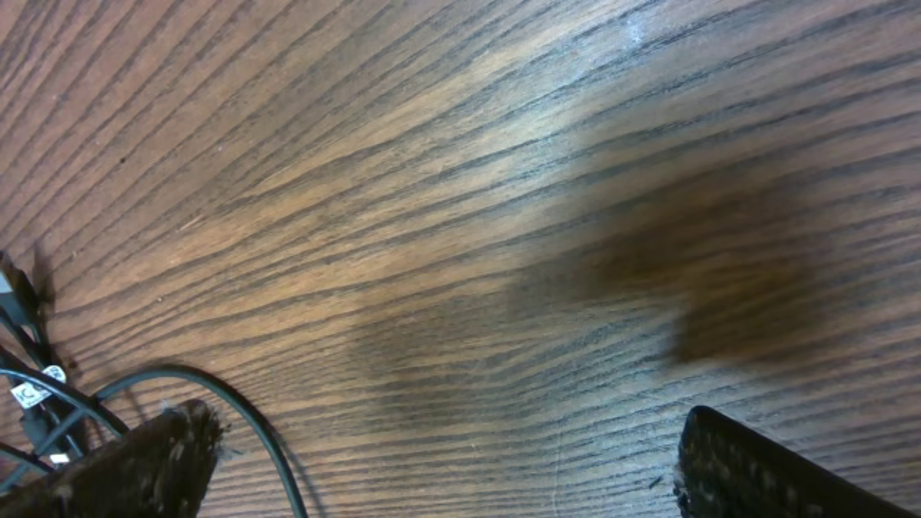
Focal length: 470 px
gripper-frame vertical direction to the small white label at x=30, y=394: Down
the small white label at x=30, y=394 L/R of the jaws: Left
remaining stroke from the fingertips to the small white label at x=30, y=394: 3.5 inches
